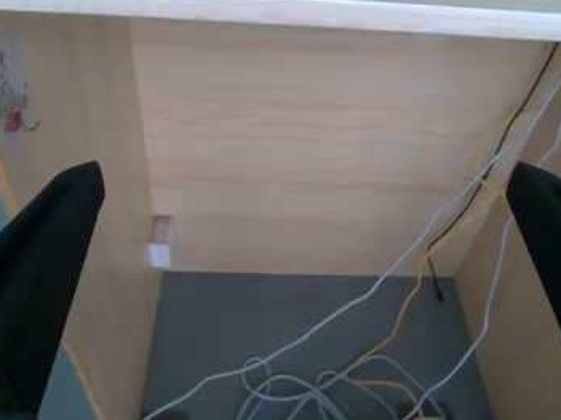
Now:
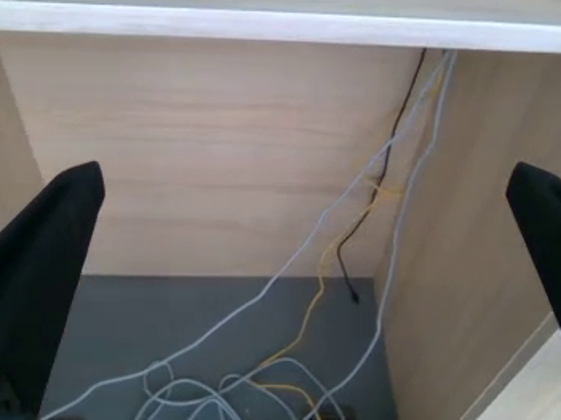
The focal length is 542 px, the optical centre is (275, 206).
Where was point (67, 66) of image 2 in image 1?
[199, 65]
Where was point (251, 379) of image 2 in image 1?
[348, 376]
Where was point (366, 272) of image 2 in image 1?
[450, 272]
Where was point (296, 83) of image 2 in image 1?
[419, 85]
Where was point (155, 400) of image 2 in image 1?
[256, 395]
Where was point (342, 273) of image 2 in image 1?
[431, 273]
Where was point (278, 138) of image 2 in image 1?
[391, 138]
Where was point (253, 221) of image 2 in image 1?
[349, 219]
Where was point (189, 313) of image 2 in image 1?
[279, 311]
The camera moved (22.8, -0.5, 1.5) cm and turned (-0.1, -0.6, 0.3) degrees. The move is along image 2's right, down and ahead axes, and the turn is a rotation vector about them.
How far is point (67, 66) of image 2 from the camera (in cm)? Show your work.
Same point in image 1: (199, 65)
Lens distortion: small
Corrected for the turn = (199, 65) rotated by (0.1, 0.6, -0.3) degrees = (204, 65)
Disparity in x = 204 - 67 = 137 px
Pixels from centre = 204 - 275 = -71 px
Depth = (focal length * move right - pixels from centre * move ahead) / disparity = (542 * 22.8 - (-71) * 1.5) / 137 = (12357.6 - (-106.5)) / 137 = 12464.1 / 137 = 91.0 cm
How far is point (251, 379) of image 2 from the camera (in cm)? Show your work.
Same point in image 1: (348, 376)
Lens distortion: small
Corrected for the turn = (348, 376) rotated by (0.1, 0.6, -0.3) degrees = (355, 375)
Disparity in x = 355 - 251 = 104 px
Pixels from centre = 355 - 275 = 80 px
Depth = (focal length * move right - pixels from centre * move ahead) / disparity = (542 * 22.8 - 80 * 1.5) / 104 = (12357.6 - 120) / 104 = 12237.6 / 104 = 117.7 cm
